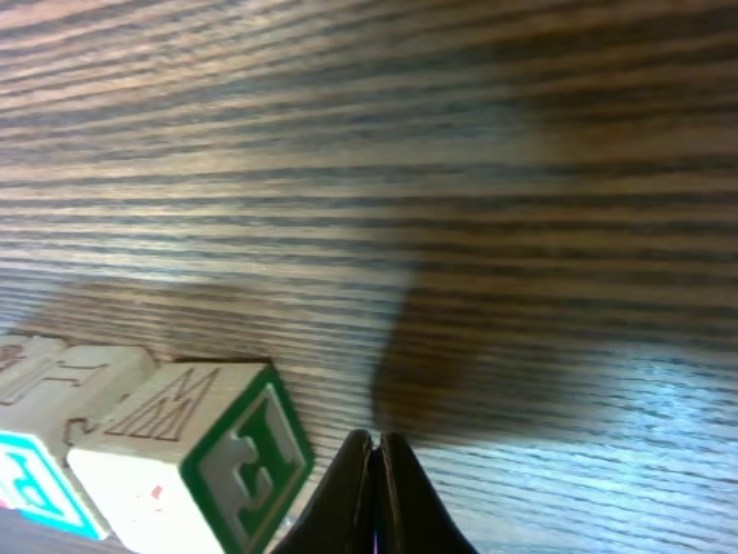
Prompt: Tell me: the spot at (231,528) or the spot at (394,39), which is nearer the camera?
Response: the spot at (394,39)

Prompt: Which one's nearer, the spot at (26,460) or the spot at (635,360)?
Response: the spot at (635,360)

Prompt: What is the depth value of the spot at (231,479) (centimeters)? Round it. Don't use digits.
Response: nine centimetres

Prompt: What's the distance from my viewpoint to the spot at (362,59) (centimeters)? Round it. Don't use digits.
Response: seven centimetres

